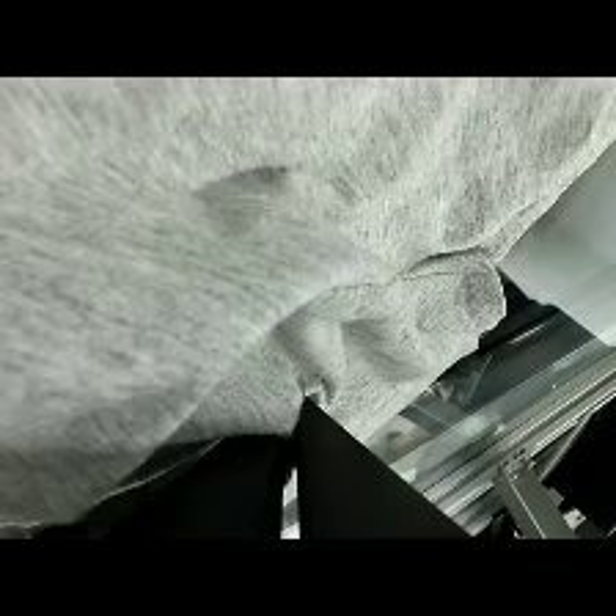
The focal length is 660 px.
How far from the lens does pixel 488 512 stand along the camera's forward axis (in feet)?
1.791

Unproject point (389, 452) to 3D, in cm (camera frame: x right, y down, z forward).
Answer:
(5.4, 7.1, 34.8)

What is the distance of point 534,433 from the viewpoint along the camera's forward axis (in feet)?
1.676

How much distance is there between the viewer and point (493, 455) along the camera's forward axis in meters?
0.486

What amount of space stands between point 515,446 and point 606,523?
6.16 inches

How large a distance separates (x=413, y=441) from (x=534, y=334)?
0.373ft

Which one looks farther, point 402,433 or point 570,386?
point 570,386

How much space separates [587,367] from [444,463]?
16.6 centimetres

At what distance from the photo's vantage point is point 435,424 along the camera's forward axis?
37.3 centimetres

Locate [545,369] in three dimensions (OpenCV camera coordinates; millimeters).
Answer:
(171, 34, 435)

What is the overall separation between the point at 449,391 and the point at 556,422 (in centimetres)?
19.7

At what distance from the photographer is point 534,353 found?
0.425m

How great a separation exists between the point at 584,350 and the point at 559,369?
0.026 meters

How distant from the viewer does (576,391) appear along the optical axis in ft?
1.782

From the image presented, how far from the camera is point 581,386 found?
547 mm

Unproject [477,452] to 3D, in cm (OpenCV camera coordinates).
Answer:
(13.7, 9.7, 47.6)

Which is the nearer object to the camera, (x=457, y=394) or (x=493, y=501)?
(x=457, y=394)

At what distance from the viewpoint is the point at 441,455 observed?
1.355 ft

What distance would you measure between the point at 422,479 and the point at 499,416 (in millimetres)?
68

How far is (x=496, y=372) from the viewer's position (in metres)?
0.406
